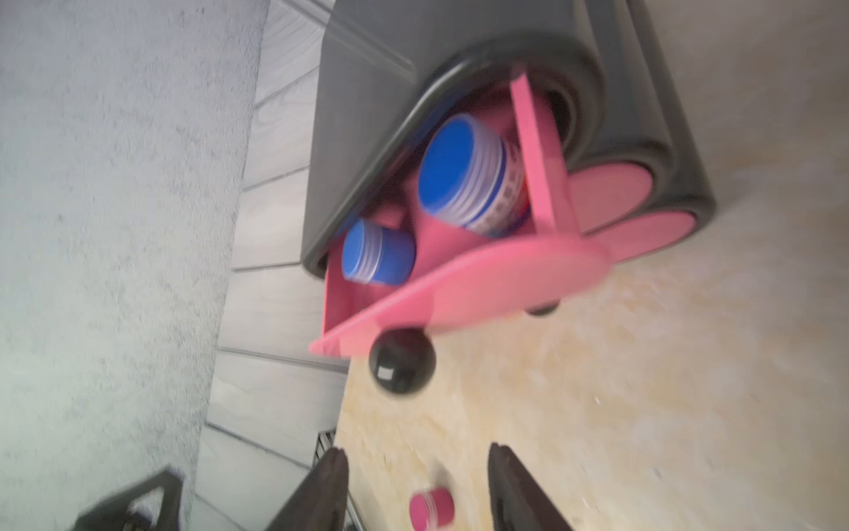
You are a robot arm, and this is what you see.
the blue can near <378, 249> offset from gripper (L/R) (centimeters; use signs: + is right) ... -2
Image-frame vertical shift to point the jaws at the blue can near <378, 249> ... up
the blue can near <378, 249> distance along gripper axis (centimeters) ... 7
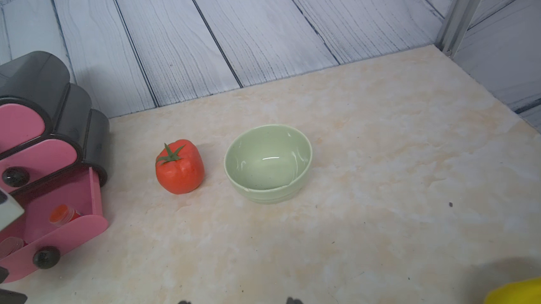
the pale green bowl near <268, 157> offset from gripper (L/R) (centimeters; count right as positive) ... 4
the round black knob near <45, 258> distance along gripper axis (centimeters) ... 16
